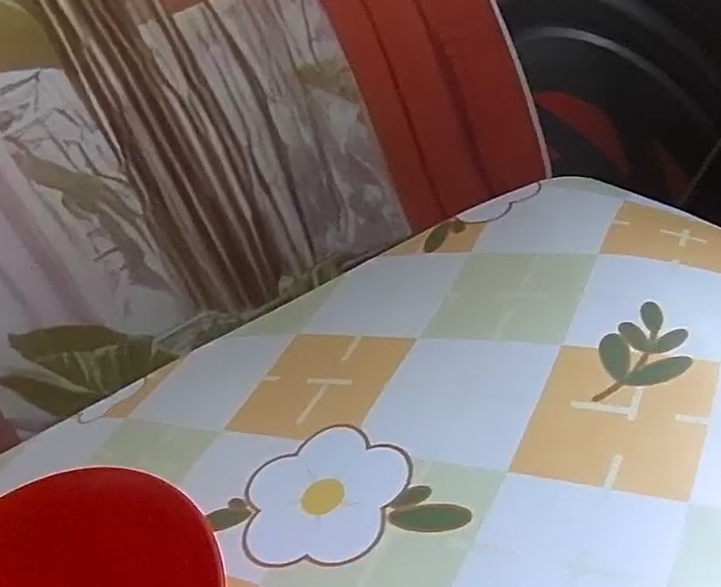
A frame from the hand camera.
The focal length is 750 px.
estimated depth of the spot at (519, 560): 19.6cm
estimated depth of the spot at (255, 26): 41.1cm
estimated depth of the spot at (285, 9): 41.3cm
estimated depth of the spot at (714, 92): 45.1cm
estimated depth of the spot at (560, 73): 57.7cm
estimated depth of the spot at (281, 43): 42.0cm
